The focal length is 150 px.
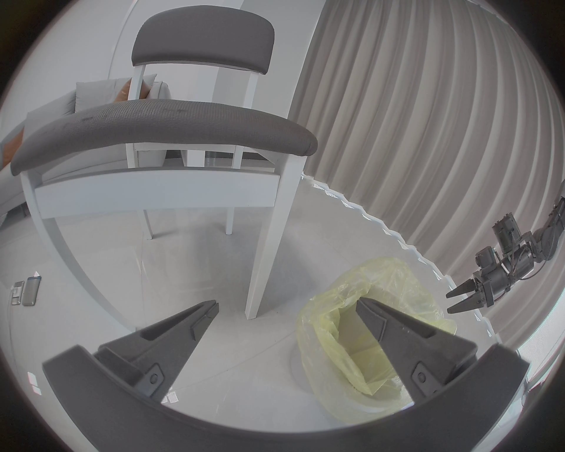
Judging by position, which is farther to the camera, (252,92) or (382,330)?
(252,92)

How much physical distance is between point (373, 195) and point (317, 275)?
99.5cm

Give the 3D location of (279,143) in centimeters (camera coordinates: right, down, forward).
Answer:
(-0.4, -7.3, 12.4)

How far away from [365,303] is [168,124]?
185 millimetres

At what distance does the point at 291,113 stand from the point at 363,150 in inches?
44.23

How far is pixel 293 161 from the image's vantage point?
0.163m

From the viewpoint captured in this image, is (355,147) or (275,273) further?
(355,147)

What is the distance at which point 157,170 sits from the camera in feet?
0.356

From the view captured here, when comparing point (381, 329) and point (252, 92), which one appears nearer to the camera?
point (381, 329)

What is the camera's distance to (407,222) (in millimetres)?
1013

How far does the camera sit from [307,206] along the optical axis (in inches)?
43.15

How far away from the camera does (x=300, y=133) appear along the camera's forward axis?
0.133 m

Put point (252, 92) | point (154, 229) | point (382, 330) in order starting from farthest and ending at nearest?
point (154, 229) > point (252, 92) > point (382, 330)

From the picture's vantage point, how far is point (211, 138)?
0.327 ft

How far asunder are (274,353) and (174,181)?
42.5 cm

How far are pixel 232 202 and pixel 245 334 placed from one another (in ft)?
1.190

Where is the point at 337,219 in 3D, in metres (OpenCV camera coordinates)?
(0.390, -0.053, 1.057)

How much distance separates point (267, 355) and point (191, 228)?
0.567 m

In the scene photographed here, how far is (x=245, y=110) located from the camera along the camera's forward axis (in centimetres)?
11.0

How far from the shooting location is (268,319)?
1.301 feet

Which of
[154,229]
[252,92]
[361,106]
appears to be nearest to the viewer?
[252,92]

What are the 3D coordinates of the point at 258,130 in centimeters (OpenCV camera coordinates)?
(-2.1, -7.8, 11.2)

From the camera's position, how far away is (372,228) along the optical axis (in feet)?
3.628
